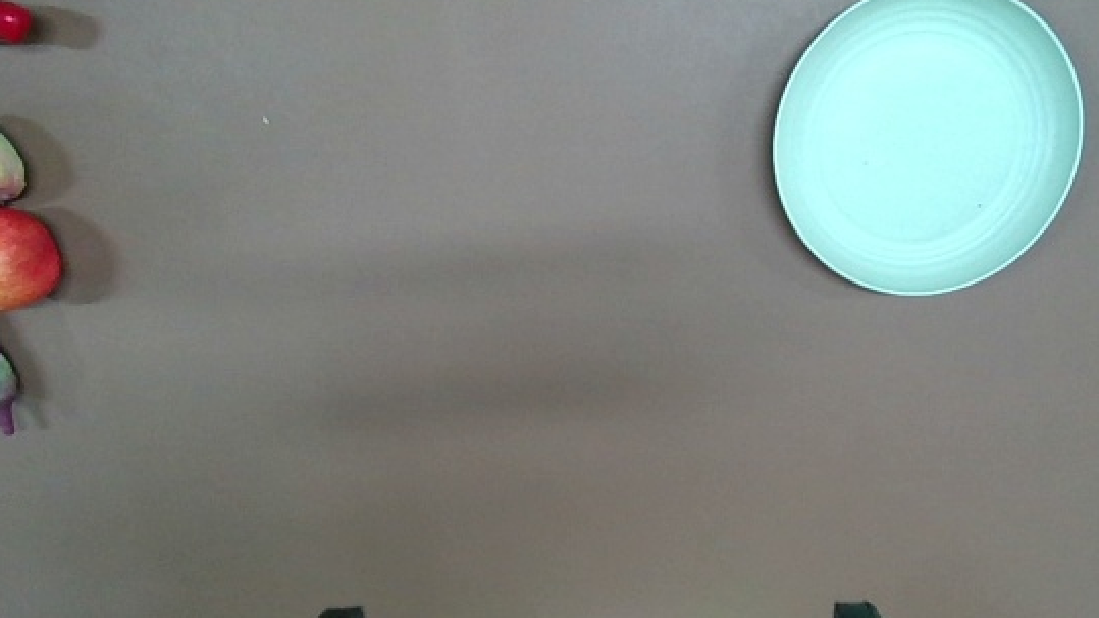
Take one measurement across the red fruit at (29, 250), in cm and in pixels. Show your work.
Real span ≈ 6.7 cm
Edge pixels: (29, 215), (29, 302)
Apparent span = 302 - 215 = 87 px
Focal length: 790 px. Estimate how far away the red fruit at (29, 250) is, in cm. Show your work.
Distance = focal length × real span / apparent span = 790 × 6.7 / 87 = 60.8 cm
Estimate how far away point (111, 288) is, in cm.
63.9
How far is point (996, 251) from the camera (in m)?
0.604
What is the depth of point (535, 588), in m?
0.708
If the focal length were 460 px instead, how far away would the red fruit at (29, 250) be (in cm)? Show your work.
Distance = focal length × real span / apparent span = 460 × 6.7 / 87 = 35.4 cm
